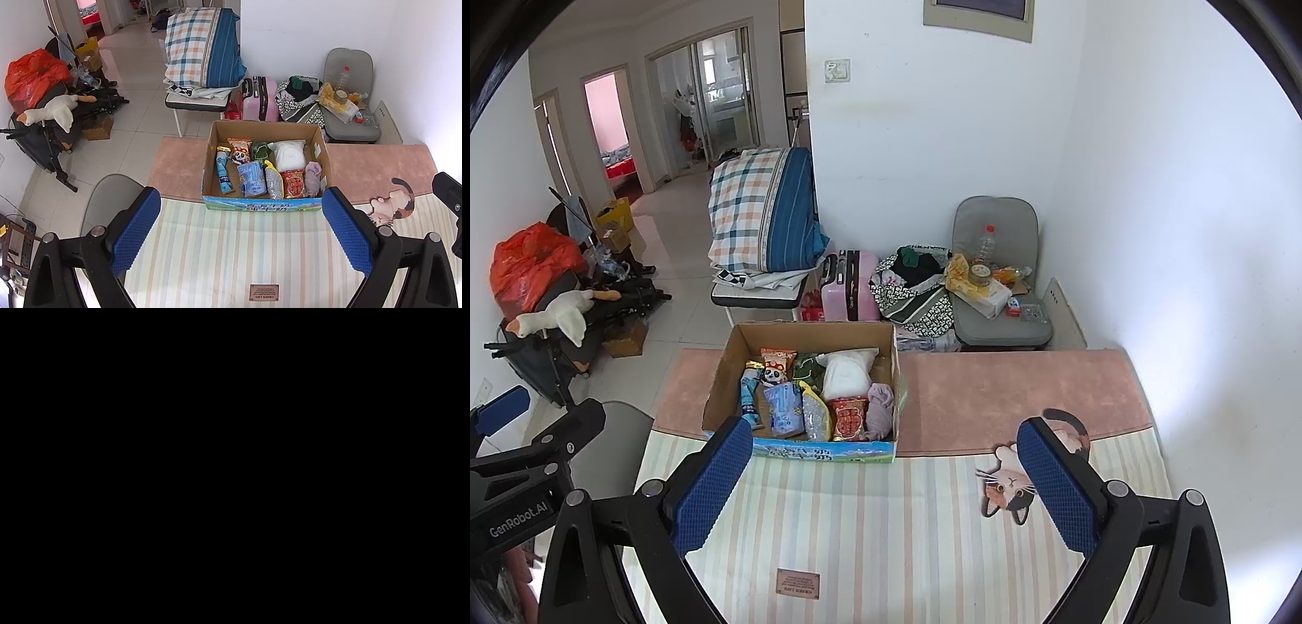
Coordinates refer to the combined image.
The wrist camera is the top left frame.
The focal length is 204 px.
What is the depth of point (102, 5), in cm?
289.6
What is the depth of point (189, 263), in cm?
43.9
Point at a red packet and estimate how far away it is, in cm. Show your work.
Position in the image: (293, 185)
Opposite edges: (283, 185), (304, 183)
Span in the image = √((304 - 283)² + (185 - 183)²) = 21 px
Physical span ≈ 5.8 cm
Depth = focal length × physical span / span in the image = 204 × 5.8 / 21 = 56.3 cm
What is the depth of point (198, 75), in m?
1.22
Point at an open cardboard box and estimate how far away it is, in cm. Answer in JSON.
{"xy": [214, 136], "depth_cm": 62.8}
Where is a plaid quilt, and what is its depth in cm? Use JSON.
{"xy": [202, 53], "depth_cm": 118.3}
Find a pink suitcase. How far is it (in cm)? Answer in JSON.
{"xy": [262, 99], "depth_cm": 119.4}
